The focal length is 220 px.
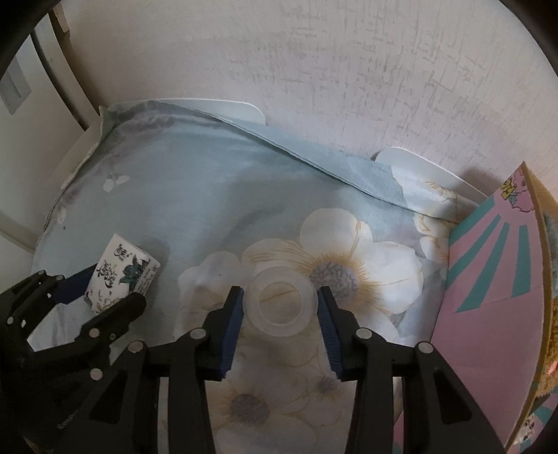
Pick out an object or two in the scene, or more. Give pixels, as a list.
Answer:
- pink-and-teal box [488,297]
- clear tape roll [281,302]

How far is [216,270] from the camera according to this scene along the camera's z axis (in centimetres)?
14.6

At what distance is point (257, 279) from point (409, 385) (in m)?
0.109

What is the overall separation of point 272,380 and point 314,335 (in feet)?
0.133

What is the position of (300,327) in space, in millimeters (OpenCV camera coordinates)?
(14, 57, 127)

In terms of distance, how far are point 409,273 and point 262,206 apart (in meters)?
0.124

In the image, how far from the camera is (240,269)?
145mm

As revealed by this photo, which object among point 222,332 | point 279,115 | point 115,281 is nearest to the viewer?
point 222,332

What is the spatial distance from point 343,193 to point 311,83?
90 mm

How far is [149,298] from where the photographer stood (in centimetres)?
13.8

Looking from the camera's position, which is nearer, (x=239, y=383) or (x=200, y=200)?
(x=239, y=383)

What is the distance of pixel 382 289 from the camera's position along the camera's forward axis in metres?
0.135

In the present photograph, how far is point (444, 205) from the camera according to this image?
0.468 feet

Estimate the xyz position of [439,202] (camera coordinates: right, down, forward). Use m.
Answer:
(0.136, -0.030, 0.143)

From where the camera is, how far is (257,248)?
0.495 ft

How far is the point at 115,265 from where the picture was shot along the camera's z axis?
0.392 feet

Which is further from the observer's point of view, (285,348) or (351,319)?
(285,348)

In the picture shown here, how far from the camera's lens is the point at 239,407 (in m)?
0.107
